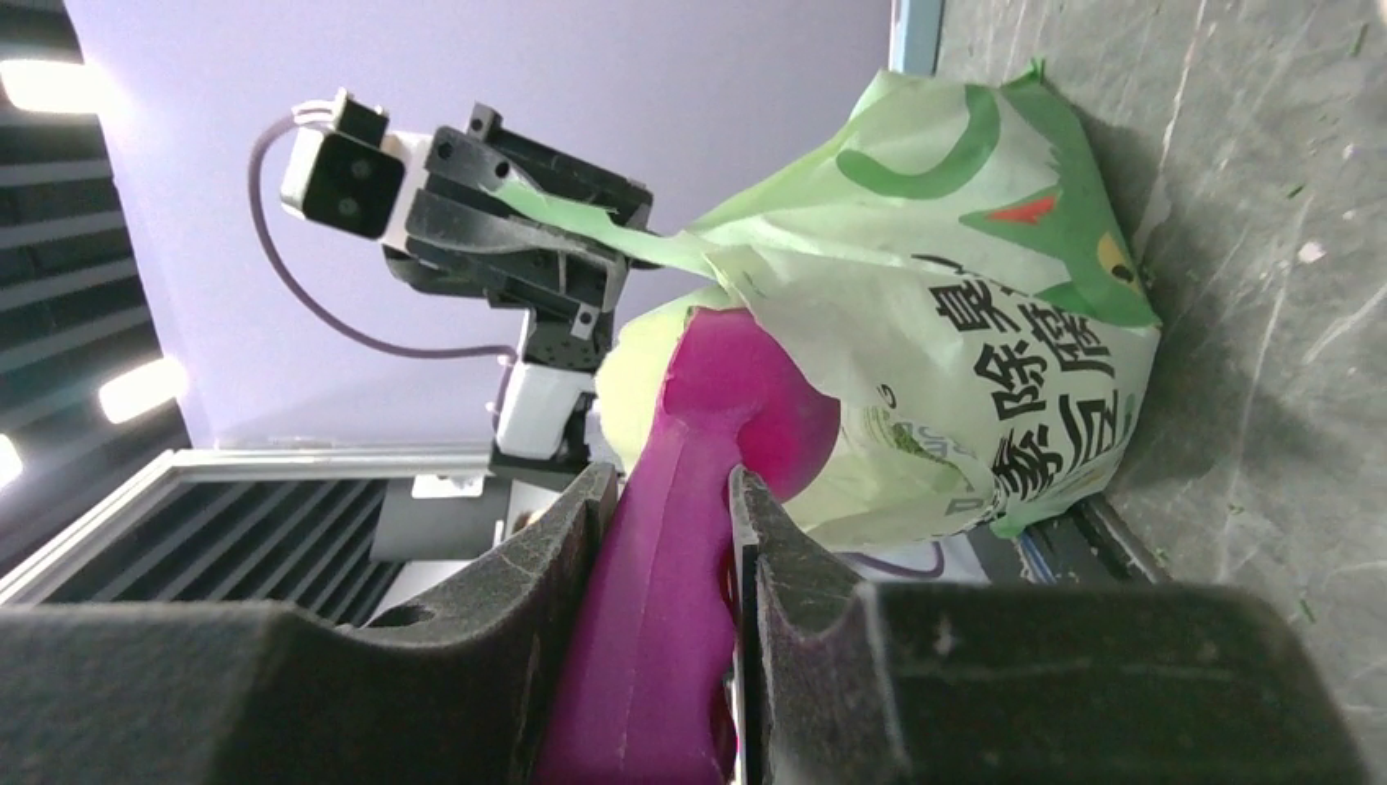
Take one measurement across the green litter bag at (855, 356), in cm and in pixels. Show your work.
Physical size ≈ 15.9 cm
Opposite edges: (799, 161), (909, 540)
Size in pixels = √((909 - 799)² + (540 - 161)²) = 395 px
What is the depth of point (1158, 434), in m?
0.285
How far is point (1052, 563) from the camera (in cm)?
37.5
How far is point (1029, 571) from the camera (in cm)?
39.3
